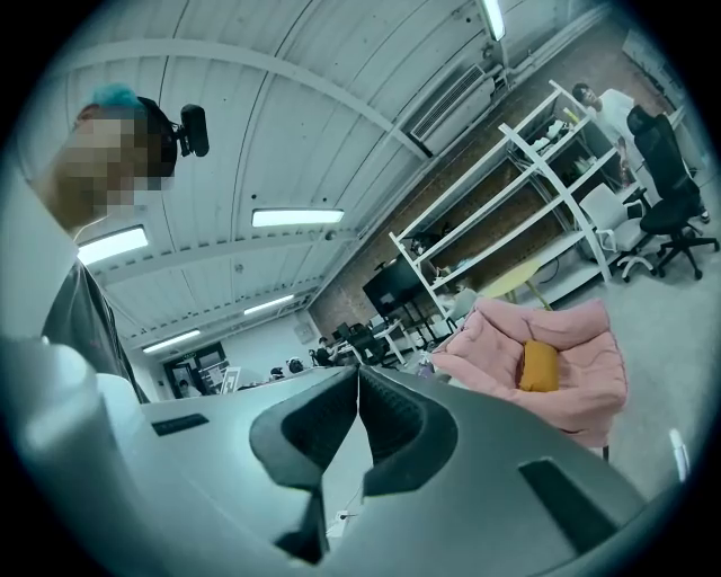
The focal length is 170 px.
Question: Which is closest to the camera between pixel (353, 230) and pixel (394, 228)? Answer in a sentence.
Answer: Pixel (394, 228) is in front.

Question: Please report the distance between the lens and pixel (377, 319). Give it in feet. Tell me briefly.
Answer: 12.1 feet.

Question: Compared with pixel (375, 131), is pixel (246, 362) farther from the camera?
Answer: Yes.

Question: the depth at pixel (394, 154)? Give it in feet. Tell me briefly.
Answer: Around 7.5 feet.

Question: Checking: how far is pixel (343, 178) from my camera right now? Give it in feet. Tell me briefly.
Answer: Close to 7.4 feet.

